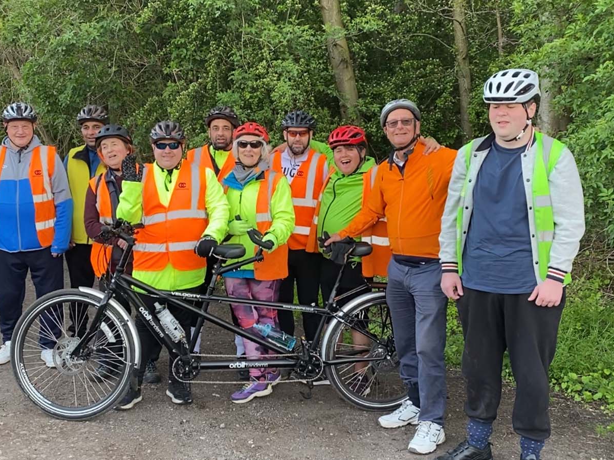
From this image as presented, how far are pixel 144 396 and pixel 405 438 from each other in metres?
1.85

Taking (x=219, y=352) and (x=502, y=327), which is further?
(x=219, y=352)

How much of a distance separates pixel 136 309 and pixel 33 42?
608 centimetres

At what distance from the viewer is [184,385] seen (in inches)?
170

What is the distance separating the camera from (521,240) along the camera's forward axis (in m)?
3.24

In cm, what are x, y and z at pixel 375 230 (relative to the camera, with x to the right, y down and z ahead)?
(47, 1, 442)

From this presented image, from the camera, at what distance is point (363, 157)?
4.71 m

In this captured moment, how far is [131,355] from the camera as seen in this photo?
402 centimetres

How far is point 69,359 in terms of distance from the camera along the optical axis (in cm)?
415

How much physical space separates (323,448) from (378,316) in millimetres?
1071

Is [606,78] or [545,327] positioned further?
[606,78]

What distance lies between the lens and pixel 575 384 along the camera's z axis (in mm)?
4651

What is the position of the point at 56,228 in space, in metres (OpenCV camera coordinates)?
(-1.98, -0.01, 4.83)

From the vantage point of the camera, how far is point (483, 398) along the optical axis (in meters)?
3.55

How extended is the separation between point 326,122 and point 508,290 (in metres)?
4.85

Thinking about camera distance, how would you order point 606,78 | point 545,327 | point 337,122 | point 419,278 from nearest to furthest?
point 545,327 → point 419,278 → point 606,78 → point 337,122

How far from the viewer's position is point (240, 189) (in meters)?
4.41

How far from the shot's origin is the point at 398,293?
402 cm

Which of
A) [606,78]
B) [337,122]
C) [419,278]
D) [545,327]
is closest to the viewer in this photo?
[545,327]

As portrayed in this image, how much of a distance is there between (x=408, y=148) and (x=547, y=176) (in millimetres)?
923

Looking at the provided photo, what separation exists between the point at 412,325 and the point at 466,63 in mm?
5293

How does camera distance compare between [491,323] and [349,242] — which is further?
[349,242]

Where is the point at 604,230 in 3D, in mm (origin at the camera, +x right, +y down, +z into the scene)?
(2324, 2, 5064)
